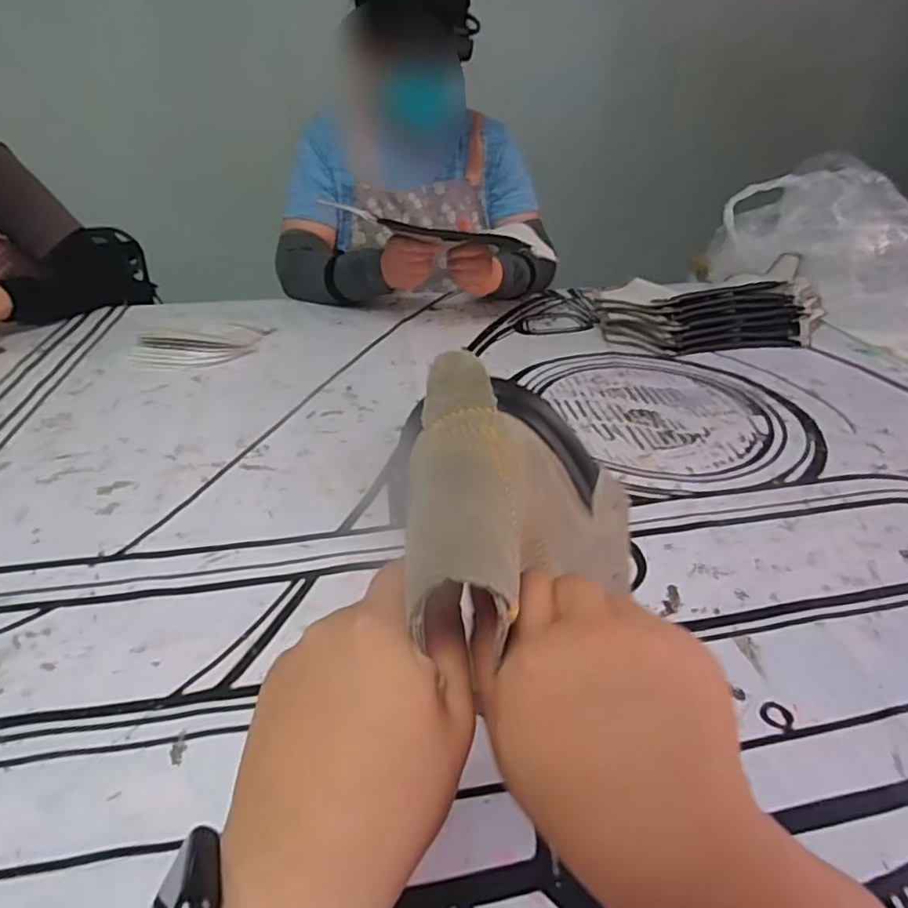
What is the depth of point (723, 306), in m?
0.905
